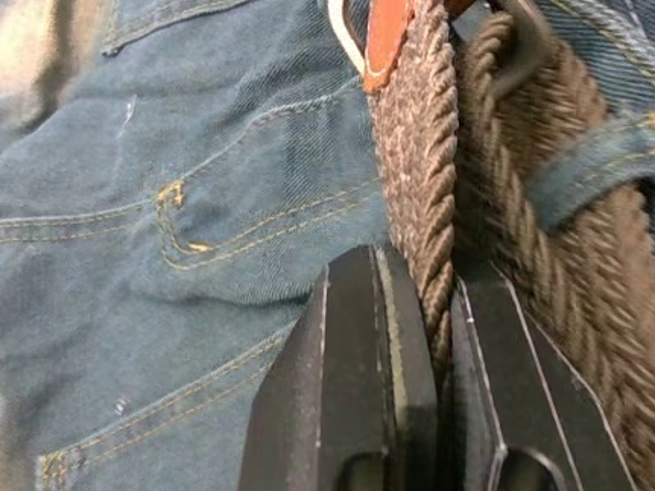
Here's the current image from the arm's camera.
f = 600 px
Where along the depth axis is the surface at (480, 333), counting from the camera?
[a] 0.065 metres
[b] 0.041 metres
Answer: a
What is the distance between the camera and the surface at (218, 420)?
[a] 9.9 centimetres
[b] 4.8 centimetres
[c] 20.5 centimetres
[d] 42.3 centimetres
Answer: c
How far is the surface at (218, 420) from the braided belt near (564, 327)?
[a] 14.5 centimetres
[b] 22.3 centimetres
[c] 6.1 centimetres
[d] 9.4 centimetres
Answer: a
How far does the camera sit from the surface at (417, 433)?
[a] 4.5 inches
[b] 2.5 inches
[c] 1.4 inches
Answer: b
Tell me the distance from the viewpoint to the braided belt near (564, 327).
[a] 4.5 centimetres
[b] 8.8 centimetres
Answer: b
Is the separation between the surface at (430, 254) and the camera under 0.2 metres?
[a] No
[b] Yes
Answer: b
